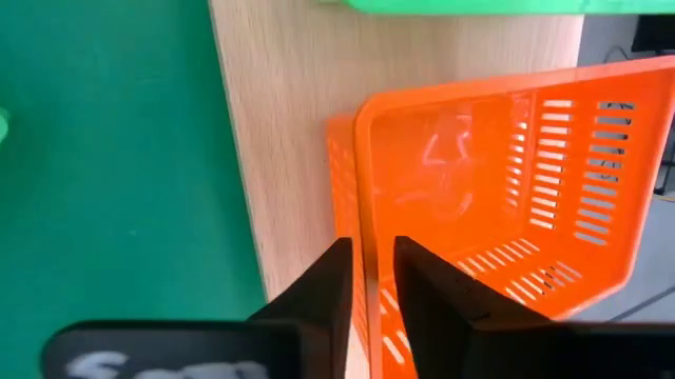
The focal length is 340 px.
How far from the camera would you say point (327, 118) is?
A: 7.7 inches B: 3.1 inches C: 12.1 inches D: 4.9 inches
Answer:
D
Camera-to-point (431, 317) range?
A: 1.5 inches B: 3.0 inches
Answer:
B
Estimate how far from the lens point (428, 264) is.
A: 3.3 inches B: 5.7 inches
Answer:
A
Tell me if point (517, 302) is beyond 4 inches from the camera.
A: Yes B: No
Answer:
B
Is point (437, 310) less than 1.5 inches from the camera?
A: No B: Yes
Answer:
A
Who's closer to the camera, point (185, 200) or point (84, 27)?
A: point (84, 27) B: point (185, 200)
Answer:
A
